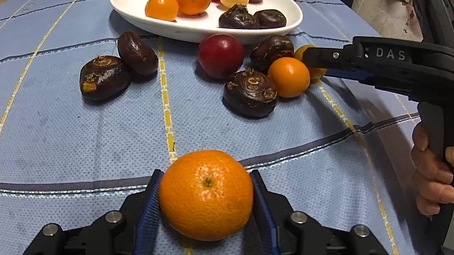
The span of the tangerine seen at (205, 190) from edge to edge is 4 cm.
Along the camera's viewing axis, the tangerine seen at (205, 190) is 9 cm out.
